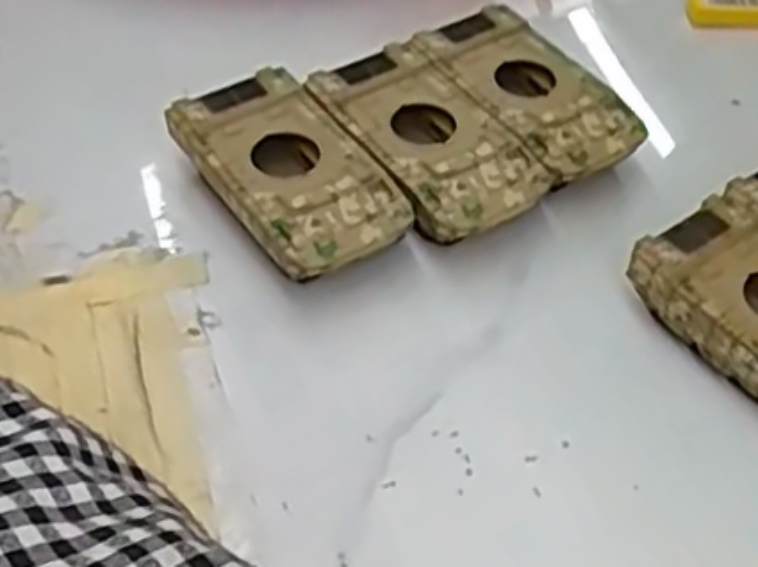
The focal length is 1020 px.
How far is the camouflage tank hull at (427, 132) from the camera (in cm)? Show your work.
Edge pixels: (369, 55), (504, 224)
Physical size ≈ 8.1 cm
Size in the image = √((504 - 369)² + (224 - 55)²) = 216 px
Depth = focal length × physical size / size in the image = 1020 × 8.1 / 216 = 38.2 cm
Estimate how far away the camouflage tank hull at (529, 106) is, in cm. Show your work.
Edge pixels: (465, 17), (612, 166)
Physical size ≈ 8.3 cm
Size in the image = √((612 - 465)² + (166 - 17)²) = 209 px
Depth = focal length × physical size / size in the image = 1020 × 8.3 / 209 = 40.5 cm
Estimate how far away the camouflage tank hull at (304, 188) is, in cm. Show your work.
Edge pixels: (219, 88), (365, 258)
Physical size ≈ 8.1 cm
Size in the image = √((365 - 219)² + (258 - 88)²) = 224 px
Depth = focal length × physical size / size in the image = 1020 × 8.1 / 224 = 36.9 cm
